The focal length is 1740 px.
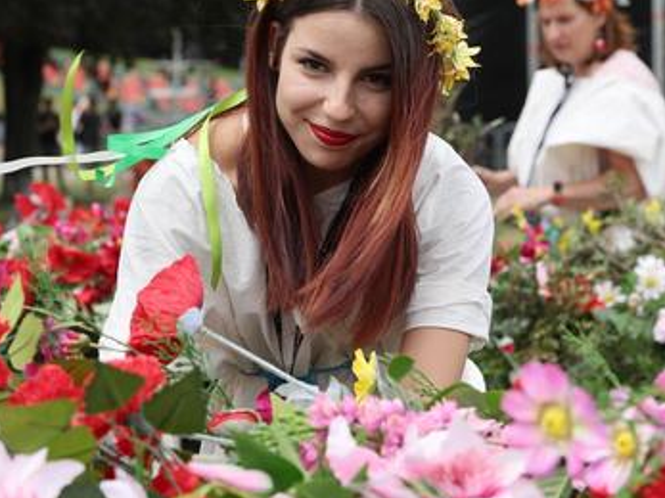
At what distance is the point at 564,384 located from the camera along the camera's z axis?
1293 mm

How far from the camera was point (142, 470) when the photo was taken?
4.89 feet

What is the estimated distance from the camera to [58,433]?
1.47 metres

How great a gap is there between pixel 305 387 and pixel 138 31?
21.8m

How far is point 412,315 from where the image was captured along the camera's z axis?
266cm

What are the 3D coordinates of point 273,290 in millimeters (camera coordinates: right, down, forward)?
(-90, 63, 2640)

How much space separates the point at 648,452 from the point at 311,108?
4.16 ft

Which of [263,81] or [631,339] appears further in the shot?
[631,339]

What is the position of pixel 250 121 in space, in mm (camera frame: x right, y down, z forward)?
(-126, -195, 2653)

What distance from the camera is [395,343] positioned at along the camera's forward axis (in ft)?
8.93

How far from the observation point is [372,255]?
8.38 feet

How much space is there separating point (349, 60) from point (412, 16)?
0.13 meters

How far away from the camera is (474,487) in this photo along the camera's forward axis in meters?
1.38

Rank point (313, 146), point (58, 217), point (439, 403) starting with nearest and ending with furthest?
point (439, 403) < point (313, 146) < point (58, 217)

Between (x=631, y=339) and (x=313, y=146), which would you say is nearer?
(x=313, y=146)

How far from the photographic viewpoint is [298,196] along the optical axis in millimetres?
2633

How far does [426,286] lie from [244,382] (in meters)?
0.32

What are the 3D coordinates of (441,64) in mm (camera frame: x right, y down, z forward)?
(164, -278, 2609)

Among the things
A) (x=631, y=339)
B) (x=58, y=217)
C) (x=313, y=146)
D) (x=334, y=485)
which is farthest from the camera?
(x=58, y=217)

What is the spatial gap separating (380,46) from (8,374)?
0.93 metres

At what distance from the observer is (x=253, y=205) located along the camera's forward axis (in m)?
2.65

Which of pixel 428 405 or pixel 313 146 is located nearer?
pixel 428 405

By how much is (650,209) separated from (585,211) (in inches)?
14.5
